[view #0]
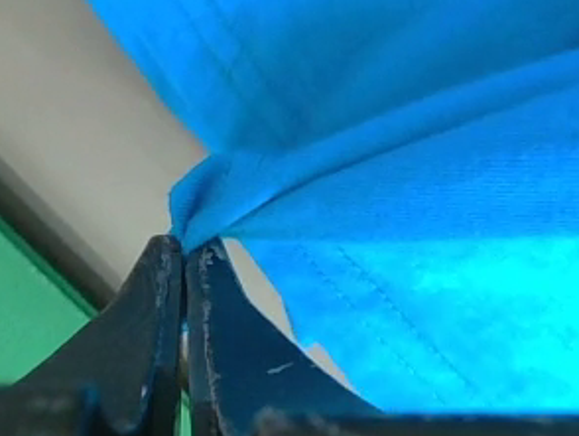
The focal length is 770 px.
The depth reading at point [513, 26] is 13.4 cm.
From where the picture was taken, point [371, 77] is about 14.3 cm away.
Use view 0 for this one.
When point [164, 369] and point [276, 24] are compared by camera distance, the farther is point [276, 24].
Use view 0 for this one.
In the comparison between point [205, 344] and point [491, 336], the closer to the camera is point [205, 344].
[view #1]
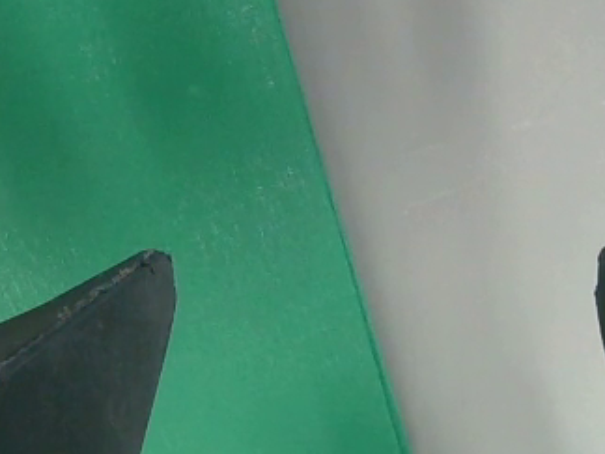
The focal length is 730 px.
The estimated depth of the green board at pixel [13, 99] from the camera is 21.2 cm.
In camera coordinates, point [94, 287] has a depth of 12.4 cm.
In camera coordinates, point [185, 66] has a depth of 22.0 cm.
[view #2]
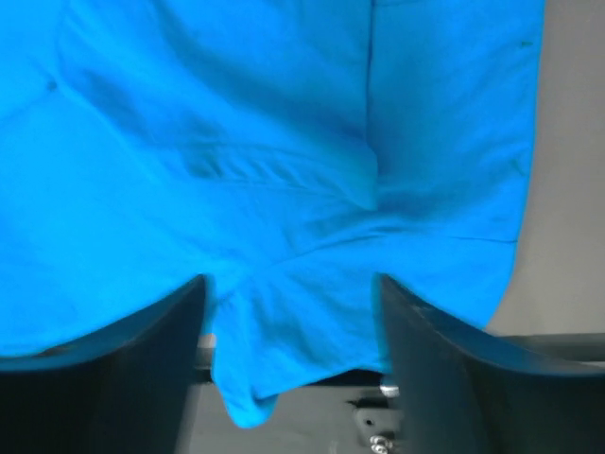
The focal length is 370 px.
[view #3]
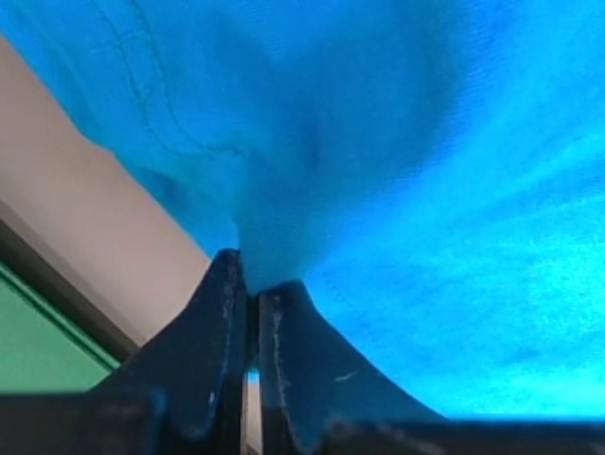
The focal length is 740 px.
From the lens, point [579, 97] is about 11.4 cm away.
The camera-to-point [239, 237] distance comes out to 14.3 cm.
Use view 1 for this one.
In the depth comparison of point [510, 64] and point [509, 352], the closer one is point [510, 64].
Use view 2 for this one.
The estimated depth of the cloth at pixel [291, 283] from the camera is 23.5 cm.
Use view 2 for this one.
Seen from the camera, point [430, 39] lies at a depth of 14.9 cm.
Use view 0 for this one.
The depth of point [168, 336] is 9.4 cm.
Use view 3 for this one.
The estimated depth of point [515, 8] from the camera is 10.2 cm.
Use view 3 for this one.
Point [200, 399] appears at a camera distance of 7.6 cm.
